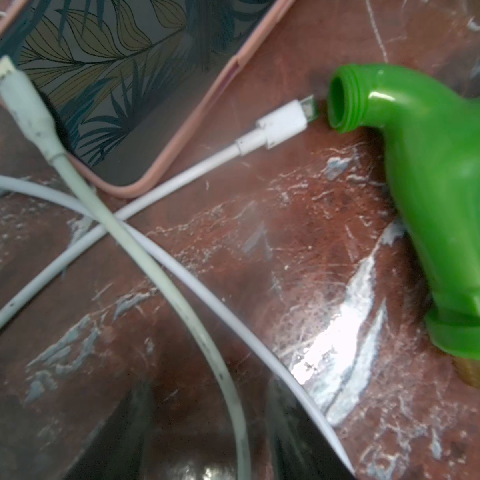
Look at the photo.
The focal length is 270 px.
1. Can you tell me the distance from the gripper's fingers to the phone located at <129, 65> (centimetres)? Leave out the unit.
11.1
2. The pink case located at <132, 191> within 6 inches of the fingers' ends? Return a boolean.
True
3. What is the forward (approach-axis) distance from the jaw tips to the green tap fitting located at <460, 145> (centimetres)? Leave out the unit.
2.3
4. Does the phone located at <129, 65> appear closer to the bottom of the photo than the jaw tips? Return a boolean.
False
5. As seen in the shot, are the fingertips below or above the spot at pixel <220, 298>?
Below
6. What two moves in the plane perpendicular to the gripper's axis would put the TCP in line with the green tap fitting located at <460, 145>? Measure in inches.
3.0 right, then 2.9 up
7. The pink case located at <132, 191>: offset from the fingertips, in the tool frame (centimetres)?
2.6 left, then 5.9 up, then 2.8 forward
